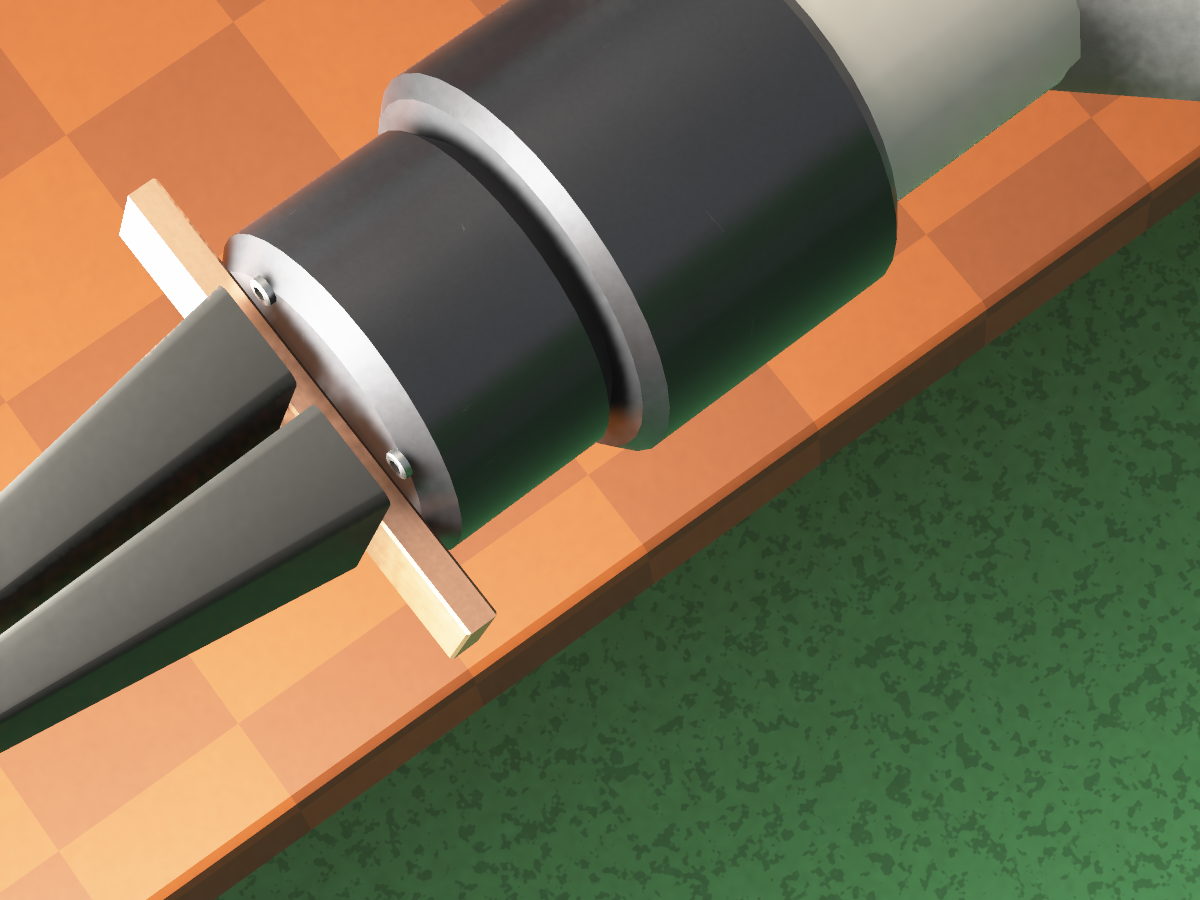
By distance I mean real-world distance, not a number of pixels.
Can you measure the spot at pixel x=862, y=221 to the spot at pixel x=445, y=815?
1026 mm

I'm wondering how far the spot at pixel x=442, y=589 is from the spot at pixel x=207, y=327.
54 mm

Could you estimate how far the spot at pixel x=445, y=815 is from the camera?
1584 mm

Measure how far the spot at pixel x=591, y=885 and the spot at pixel x=469, y=554 are from each other.
661 mm

Is the spot at pixel x=591, y=885 less than 2800 mm away from where the picture was taken? Yes or no?
Yes

I'm checking: the spot at pixel x=207, y=327 further than 1000 mm from the camera? Yes or no?
No

Give the depth of the spot at pixel x=442, y=589 relative to the camera.
565 mm

So how far away from us is the spot at pixel x=1110, y=682 in this picture?
1583 mm

